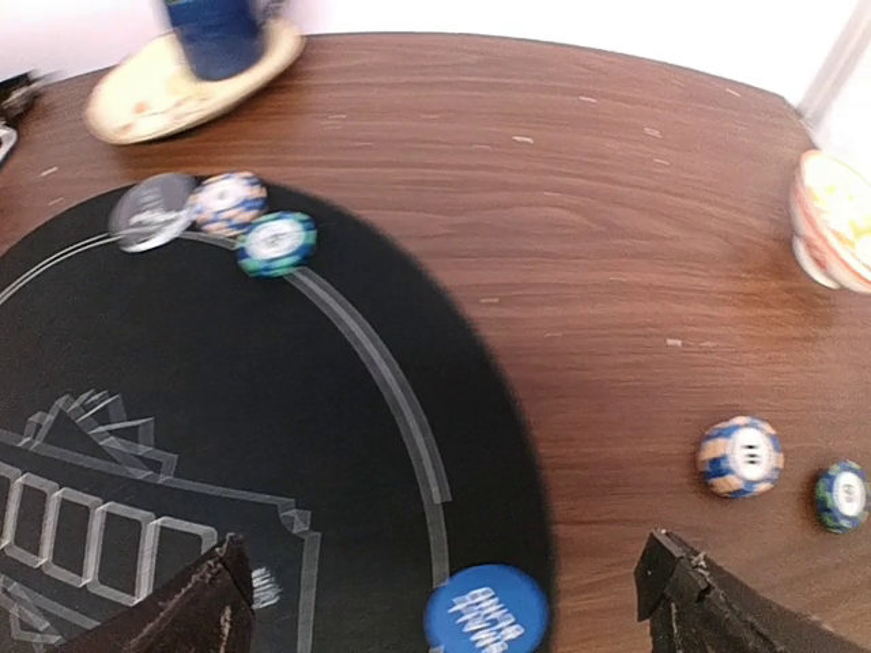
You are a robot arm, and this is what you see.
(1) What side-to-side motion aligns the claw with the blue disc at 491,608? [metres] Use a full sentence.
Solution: To be in line with the blue disc at 491,608, the fingertips should slide 0.019 m to the right.
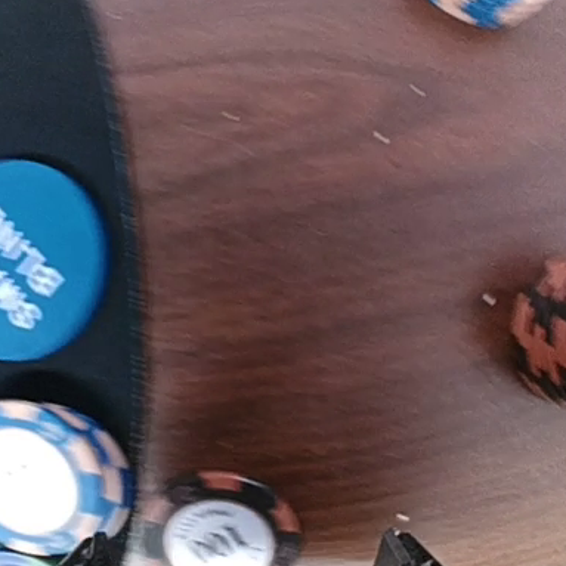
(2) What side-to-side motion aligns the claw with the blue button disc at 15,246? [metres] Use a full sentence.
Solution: To be in line with the blue button disc at 15,246, the fingertips should slide 0.055 m to the left.
